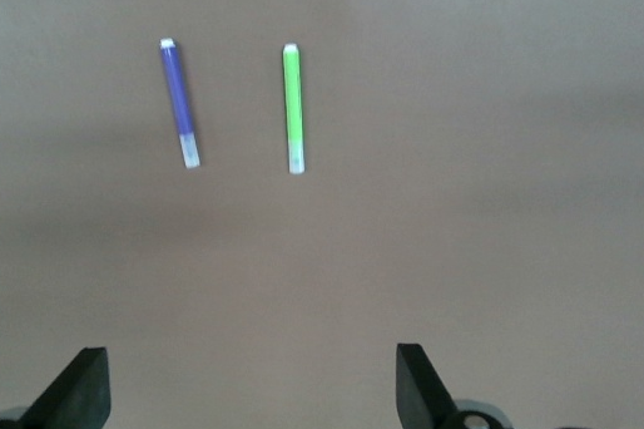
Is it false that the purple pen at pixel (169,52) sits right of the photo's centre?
Yes.
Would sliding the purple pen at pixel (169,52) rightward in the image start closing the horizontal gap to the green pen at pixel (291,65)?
Yes.
